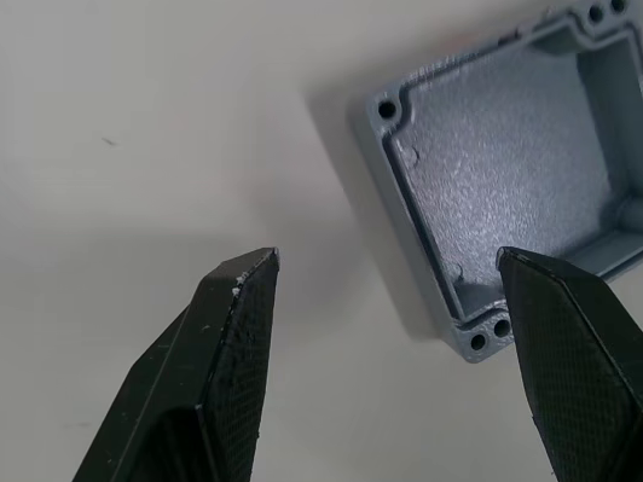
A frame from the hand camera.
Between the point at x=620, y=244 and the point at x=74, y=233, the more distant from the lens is the point at x=620, y=244.
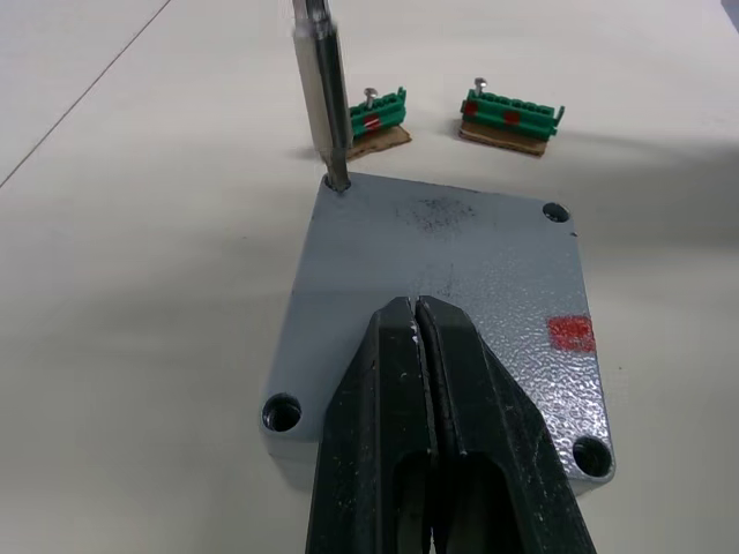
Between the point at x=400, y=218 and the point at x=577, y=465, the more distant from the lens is the point at x=400, y=218.
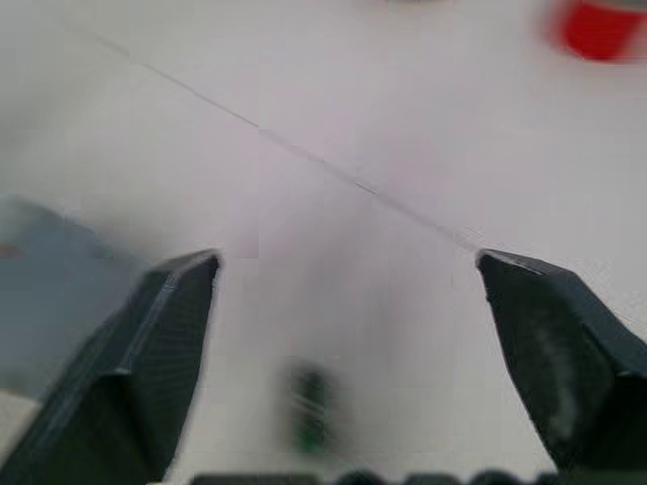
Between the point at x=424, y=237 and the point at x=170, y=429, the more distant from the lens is the point at x=424, y=237.
